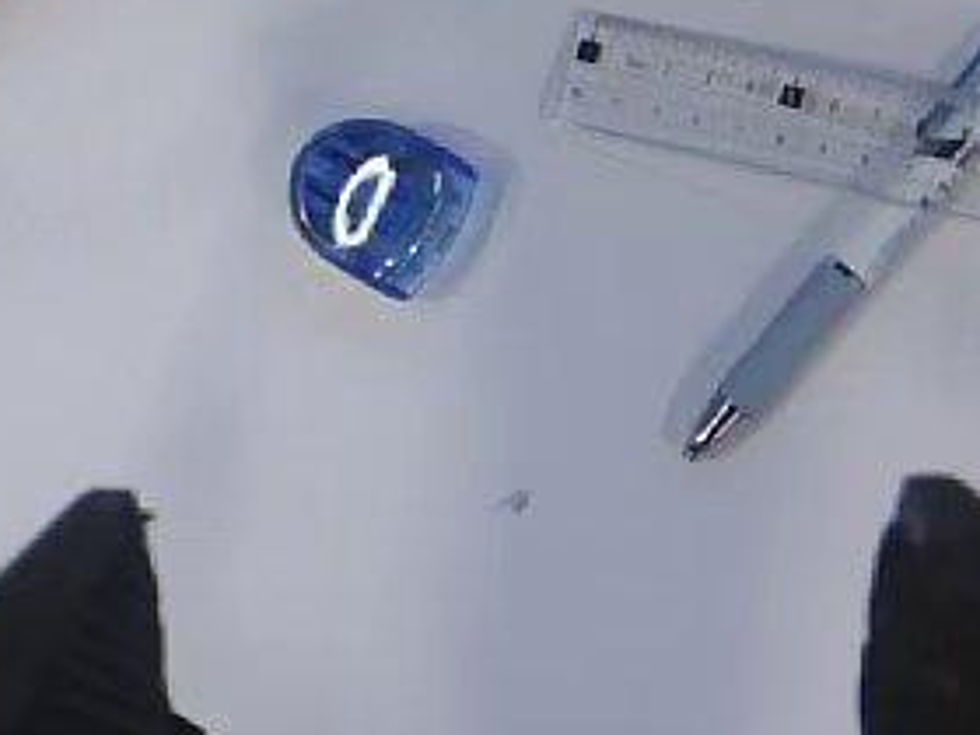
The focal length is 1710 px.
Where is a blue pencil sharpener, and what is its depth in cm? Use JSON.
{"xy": [383, 194], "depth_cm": 39.1}
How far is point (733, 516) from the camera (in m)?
0.387
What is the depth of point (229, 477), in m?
0.405
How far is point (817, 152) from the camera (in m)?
0.394
